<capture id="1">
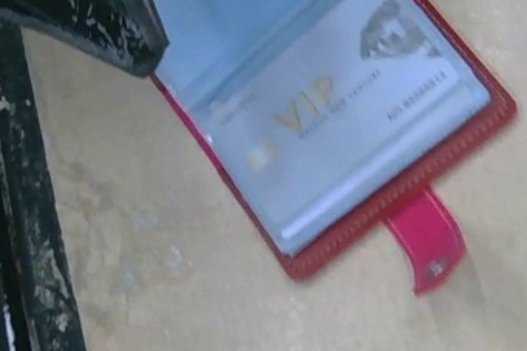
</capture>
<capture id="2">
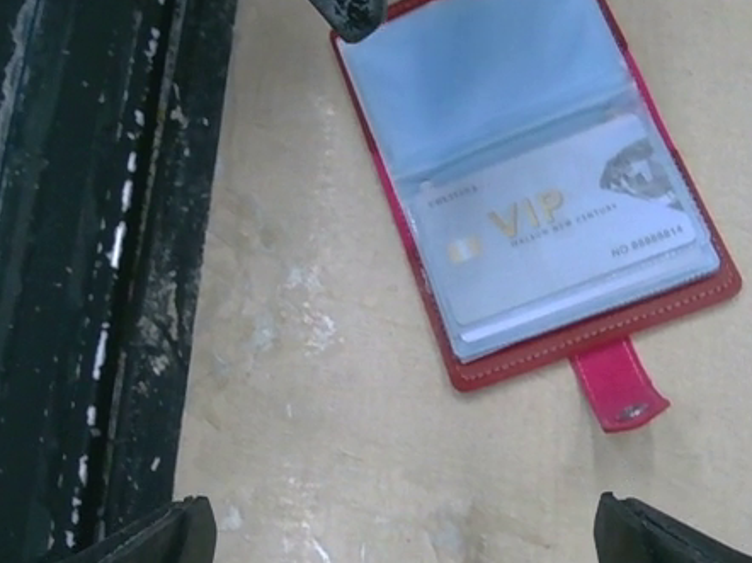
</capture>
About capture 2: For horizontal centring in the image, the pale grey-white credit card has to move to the left.
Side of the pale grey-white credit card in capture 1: right.
